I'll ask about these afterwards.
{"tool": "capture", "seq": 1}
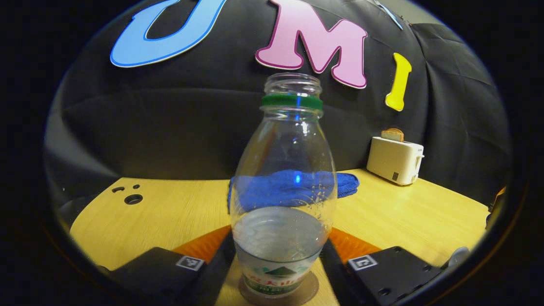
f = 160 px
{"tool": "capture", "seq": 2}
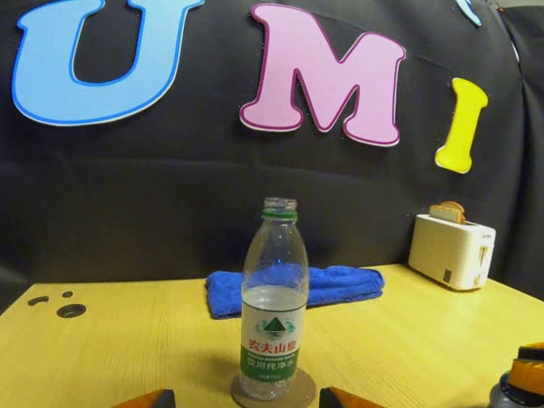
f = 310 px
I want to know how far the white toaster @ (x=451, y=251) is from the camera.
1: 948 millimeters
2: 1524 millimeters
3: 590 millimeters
3
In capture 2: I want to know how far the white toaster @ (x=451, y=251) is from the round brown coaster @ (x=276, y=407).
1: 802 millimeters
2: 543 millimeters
2
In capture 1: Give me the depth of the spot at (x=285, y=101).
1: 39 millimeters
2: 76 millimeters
2
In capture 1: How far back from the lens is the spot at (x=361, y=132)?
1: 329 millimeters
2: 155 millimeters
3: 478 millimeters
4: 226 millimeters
3
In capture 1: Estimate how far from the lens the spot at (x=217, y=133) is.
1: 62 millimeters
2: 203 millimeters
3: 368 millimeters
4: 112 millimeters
3
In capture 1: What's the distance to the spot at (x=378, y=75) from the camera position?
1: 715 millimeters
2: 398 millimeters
2
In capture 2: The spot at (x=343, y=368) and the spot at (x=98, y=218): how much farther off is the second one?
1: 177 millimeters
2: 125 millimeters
1
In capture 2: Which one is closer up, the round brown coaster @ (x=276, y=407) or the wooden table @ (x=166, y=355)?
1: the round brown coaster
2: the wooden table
1
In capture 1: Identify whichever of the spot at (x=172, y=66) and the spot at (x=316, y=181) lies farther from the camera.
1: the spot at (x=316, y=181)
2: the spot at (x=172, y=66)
2
